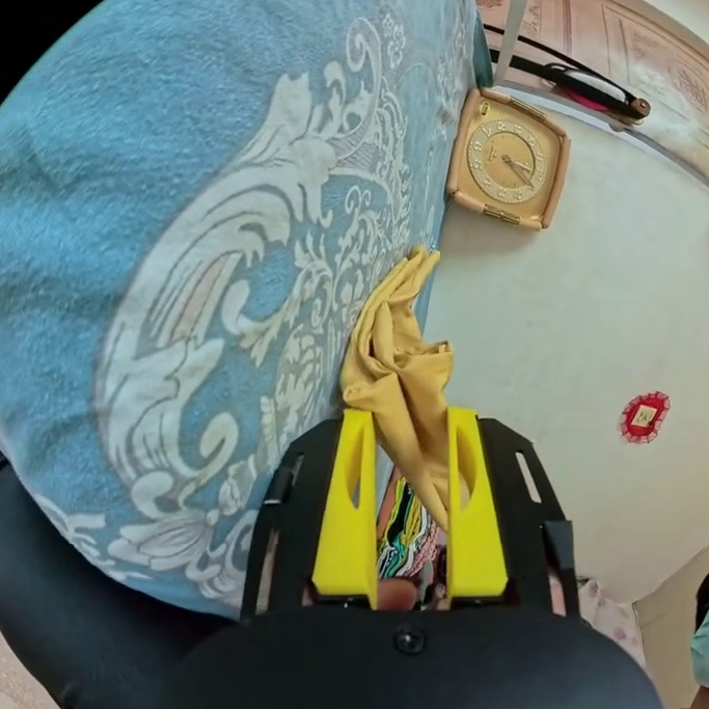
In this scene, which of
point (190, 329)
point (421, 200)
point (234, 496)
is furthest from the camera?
point (421, 200)

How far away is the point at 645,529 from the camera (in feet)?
5.25

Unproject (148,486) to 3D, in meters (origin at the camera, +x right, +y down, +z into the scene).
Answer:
(-0.095, 0.052, 0.106)

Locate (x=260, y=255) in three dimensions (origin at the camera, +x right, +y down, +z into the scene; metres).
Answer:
(-0.051, -0.054, 0.154)

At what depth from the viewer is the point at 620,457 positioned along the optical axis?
1.52 metres

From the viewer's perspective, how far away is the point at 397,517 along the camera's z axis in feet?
5.02

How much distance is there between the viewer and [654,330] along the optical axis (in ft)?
3.90

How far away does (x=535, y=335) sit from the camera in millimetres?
1486

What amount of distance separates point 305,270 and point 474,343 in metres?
1.58

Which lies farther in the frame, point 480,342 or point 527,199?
point 480,342

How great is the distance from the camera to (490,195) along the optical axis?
1178mm

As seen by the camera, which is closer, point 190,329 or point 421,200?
point 190,329

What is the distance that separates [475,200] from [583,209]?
2.163ft

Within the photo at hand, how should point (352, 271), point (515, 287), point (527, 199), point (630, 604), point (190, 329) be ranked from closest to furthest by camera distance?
point (190, 329)
point (352, 271)
point (527, 199)
point (515, 287)
point (630, 604)

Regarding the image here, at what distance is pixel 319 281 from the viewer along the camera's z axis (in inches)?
9.74

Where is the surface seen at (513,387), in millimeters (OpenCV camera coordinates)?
(980, 176, 1634)

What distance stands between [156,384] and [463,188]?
1404mm

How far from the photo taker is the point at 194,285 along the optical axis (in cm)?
11.2

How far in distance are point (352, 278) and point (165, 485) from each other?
0.28m

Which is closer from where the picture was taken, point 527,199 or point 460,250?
point 527,199

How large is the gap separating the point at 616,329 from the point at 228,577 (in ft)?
6.57

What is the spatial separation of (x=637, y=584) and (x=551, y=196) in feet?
16.10

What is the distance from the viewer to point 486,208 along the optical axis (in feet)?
3.83
